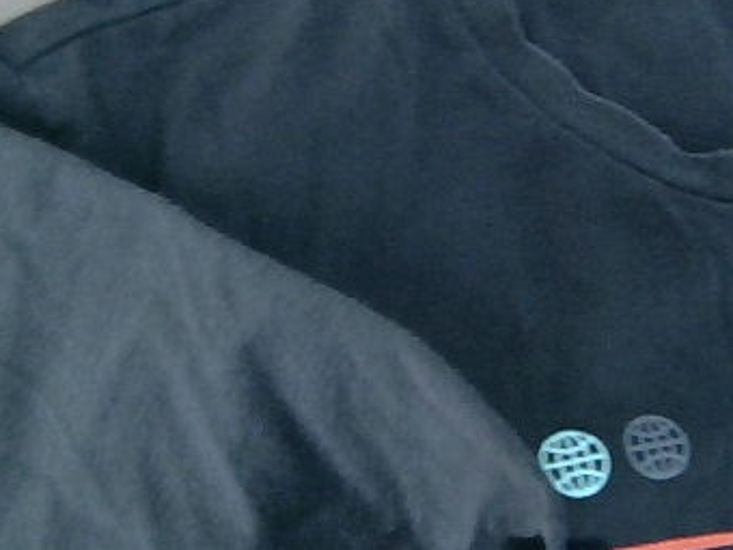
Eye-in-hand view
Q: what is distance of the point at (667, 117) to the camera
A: 276 millimetres
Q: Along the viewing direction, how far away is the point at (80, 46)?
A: 266 millimetres
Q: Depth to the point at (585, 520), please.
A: 245 millimetres
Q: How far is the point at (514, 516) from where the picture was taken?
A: 176 millimetres
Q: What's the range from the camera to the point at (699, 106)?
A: 278 millimetres
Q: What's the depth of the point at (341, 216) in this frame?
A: 258 millimetres
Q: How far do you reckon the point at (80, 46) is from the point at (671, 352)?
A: 173 millimetres
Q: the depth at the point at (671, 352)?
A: 259 millimetres
